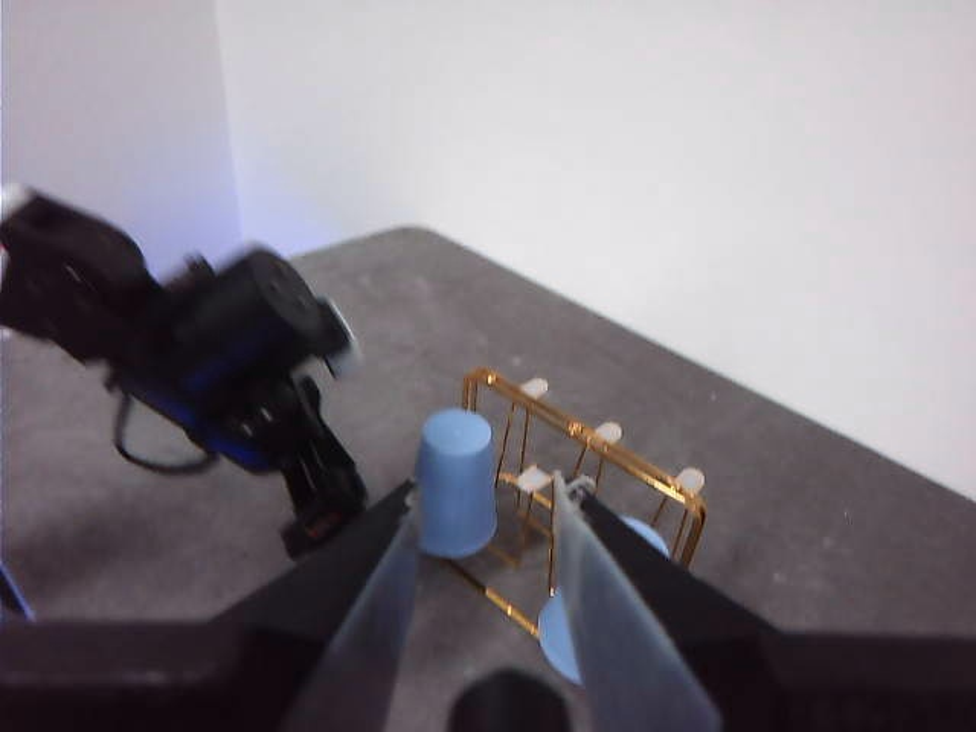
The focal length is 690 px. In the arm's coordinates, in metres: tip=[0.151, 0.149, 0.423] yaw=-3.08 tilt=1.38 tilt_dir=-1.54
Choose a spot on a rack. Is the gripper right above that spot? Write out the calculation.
Rack: at (502, 380)
Spot straight below the gripper: below the picture
Gap right in the picture ≈ 0.037 m
Gap up in the picture ≈ 0.384 m
Picture right, in the arm's axes = (cos(yaw), sin(yaw)) = (cos(-3.08), sin(-3.08)) = (-0.998, -0.062)
Picture up, in the arm's axes = (-sin(yaw), cos(yaw)) = (0.062, -0.998)
Move = gap right * picture right + gap up * picture up = 0.037 * (-0.998, -0.062) + 0.384 * (0.062, -0.998) = (-0.013, -0.386) m
New position = tip + move = (0.151, 0.149) + (-0.013, -0.386) = (0.138, -0.237) m
Length of the move = sqrt((-0.013)^2 + (-0.386)^2) = 0.386 m
Lined up (within 0.02 m)? 0.386 >= 0.02, so no
